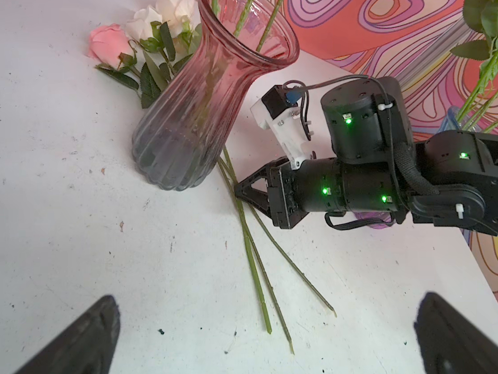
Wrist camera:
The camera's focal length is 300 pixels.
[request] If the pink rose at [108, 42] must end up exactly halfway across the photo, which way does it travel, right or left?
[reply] right
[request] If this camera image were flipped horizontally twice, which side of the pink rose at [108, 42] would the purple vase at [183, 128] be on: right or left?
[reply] right
